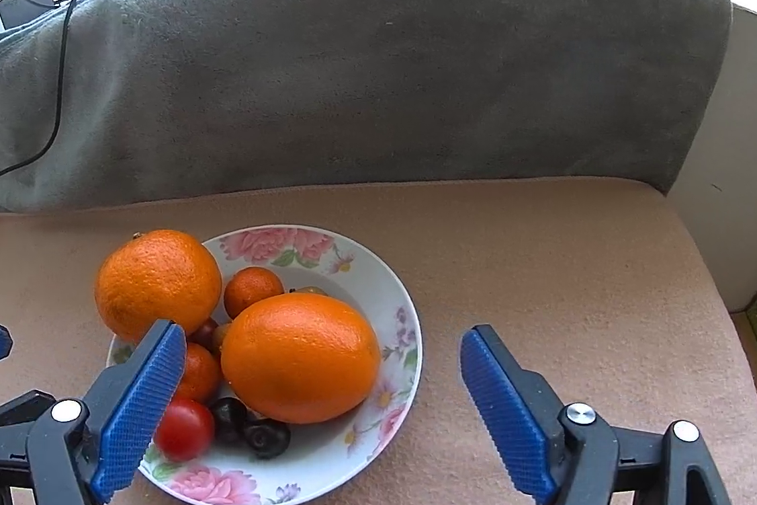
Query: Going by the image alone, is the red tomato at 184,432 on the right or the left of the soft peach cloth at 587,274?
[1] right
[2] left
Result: [2] left
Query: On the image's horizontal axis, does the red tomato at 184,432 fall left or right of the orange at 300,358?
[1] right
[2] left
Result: [2] left
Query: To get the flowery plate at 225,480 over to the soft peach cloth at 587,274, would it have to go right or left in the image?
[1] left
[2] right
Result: [2] right
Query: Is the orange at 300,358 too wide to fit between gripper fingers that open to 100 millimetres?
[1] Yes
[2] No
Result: [2] No
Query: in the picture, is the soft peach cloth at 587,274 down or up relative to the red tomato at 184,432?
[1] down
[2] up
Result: [2] up
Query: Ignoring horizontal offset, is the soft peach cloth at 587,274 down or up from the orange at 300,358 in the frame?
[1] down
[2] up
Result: [2] up
